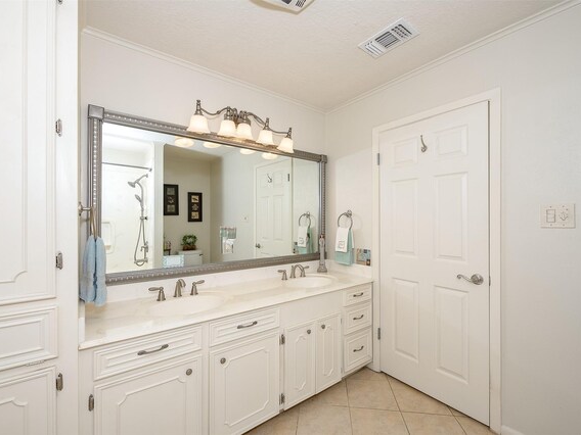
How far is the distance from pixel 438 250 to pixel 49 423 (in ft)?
7.65

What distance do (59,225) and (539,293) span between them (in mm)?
2447

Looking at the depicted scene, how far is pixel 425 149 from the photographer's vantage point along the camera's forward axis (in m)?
2.09

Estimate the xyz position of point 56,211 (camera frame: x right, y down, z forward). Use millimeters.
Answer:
(-948, -22, 1111)

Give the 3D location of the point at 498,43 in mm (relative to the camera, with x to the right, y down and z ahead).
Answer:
(1313, -1099, 1738)

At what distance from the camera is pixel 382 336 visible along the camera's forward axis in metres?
2.42

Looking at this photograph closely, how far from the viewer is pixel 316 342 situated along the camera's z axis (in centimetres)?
200

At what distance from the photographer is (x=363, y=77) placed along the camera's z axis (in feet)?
7.31

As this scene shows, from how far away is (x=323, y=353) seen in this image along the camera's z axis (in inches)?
80.8

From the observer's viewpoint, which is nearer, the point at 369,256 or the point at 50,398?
the point at 50,398

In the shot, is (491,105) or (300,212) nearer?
(491,105)

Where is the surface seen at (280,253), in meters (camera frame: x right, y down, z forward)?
(-0.09, 0.34, 2.54)

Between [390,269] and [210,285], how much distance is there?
58.6 inches

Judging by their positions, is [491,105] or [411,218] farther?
[411,218]

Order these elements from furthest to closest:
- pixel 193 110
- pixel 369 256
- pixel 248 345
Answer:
pixel 369 256 → pixel 193 110 → pixel 248 345

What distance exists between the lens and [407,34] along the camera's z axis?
5.63ft

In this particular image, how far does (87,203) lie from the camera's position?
5.29ft

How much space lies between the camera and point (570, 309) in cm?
148

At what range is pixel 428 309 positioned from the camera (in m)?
2.10

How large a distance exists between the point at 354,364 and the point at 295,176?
1.74m

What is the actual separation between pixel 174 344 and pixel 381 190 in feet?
6.32

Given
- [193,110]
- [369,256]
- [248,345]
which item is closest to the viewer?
[248,345]

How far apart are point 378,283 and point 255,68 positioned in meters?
2.04
